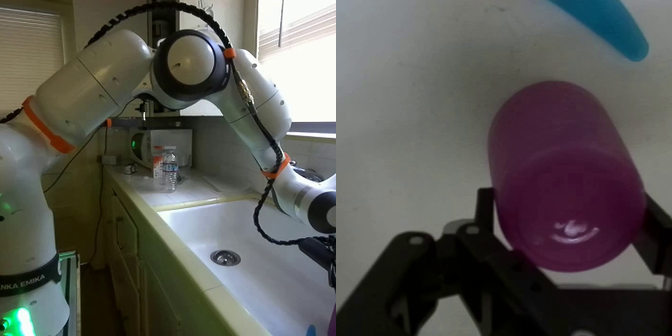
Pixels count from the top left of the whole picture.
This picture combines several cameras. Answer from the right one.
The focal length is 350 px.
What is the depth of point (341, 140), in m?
0.22
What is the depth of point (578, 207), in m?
0.14
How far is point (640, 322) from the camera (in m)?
0.08
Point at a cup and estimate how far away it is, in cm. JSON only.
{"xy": [558, 117], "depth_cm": 15.7}
